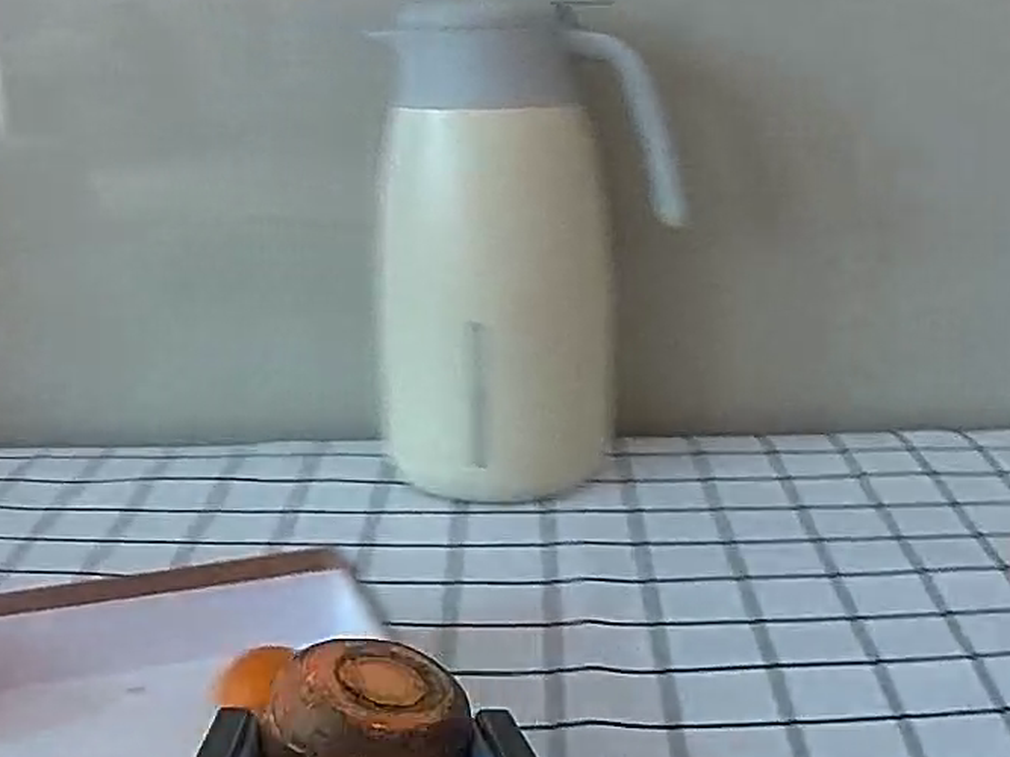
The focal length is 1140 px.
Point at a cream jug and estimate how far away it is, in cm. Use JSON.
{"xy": [495, 268], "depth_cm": 58.5}
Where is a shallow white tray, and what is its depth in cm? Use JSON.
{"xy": [64, 647], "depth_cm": 47.4}
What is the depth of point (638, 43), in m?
0.64
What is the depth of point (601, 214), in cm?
60.8
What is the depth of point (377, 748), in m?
0.14
